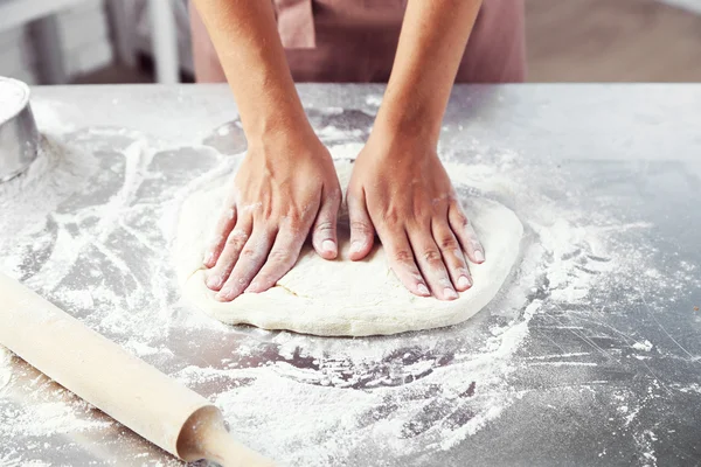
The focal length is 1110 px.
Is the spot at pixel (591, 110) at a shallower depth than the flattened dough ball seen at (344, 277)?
no
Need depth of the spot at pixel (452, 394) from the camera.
99.8 cm.
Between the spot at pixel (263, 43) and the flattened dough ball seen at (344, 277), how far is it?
Best guess: 28.7 cm.
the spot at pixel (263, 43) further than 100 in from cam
no
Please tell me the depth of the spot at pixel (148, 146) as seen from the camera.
Approximately 131.8 cm.
